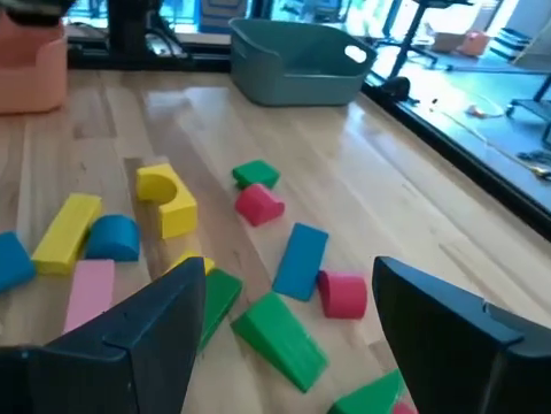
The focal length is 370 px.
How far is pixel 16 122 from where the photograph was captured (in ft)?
1.229

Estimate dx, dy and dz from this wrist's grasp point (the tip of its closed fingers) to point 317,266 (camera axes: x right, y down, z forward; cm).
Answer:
(2.7, 2.8, 18.6)

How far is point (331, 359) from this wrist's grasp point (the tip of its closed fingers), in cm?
16.5

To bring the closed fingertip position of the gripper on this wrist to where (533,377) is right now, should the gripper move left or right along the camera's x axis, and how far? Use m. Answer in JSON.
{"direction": "right", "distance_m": 0.031}

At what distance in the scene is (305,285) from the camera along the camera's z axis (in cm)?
28.6

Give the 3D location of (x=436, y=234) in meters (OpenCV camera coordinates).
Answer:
(0.161, 0.027, 0.382)

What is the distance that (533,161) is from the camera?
106.45 inches

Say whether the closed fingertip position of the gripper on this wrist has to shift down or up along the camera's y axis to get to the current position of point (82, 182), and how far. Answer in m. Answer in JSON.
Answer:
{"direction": "up", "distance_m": 0.041}

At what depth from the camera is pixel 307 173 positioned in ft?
1.364

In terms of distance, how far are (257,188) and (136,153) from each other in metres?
0.138

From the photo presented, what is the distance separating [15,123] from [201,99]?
0.222 meters

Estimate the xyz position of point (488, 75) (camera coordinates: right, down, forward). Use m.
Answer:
(2.322, -1.438, 4.164)

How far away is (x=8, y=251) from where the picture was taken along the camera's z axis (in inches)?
9.10

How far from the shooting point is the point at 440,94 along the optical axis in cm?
336.9

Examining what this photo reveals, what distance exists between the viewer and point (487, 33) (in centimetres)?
431.2

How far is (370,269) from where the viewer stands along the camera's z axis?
0.322 metres

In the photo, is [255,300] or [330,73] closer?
[255,300]

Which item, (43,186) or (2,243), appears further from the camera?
(43,186)

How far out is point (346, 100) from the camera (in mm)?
569

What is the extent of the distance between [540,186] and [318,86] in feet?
8.295

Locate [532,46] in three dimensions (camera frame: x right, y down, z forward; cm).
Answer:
(273.6, -171.3, 408.8)

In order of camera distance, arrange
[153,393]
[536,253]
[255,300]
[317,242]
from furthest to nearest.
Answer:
[536,253] > [317,242] > [255,300] > [153,393]

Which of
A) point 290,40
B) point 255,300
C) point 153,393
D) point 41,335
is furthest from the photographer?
point 290,40

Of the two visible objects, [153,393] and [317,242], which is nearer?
[153,393]

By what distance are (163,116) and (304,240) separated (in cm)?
25.2

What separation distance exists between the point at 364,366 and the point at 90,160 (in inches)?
11.87

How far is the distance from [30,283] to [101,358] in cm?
23.9
